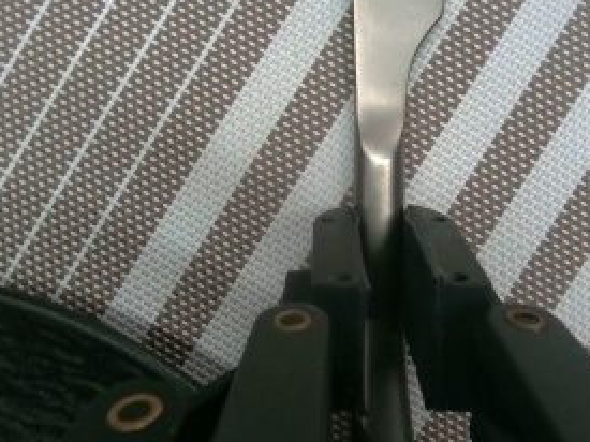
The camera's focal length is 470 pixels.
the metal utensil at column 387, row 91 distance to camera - 8.7cm.
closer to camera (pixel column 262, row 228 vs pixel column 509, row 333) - Pixel column 509, row 333.
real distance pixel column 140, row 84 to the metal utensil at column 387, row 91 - 6.1cm.
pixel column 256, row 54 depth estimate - 11.1cm.
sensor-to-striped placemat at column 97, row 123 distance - 11.5cm.
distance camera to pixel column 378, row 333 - 9.2cm.
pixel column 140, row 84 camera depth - 11.4cm.
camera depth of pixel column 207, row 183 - 11.3cm.
